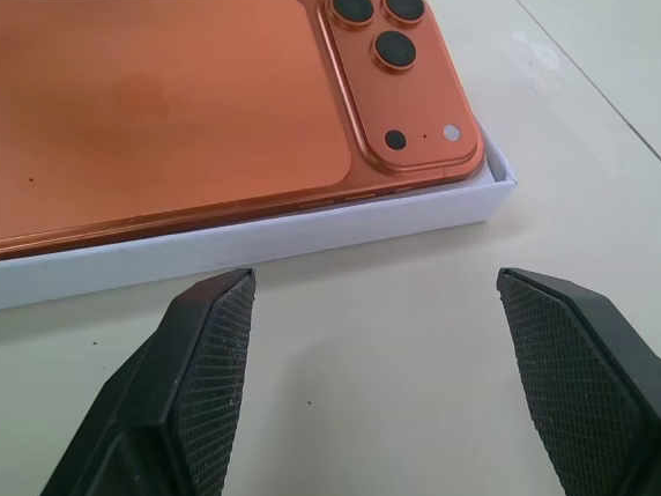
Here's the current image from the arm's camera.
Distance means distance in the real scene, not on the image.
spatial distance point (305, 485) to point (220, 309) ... 2 inches
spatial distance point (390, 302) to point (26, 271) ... 4 inches
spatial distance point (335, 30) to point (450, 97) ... 2 inches
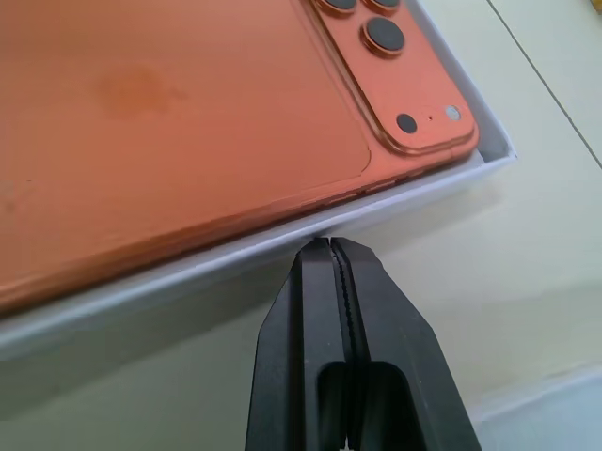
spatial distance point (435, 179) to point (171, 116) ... 3 inches
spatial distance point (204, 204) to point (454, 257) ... 3 inches
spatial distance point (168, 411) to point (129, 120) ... 3 inches
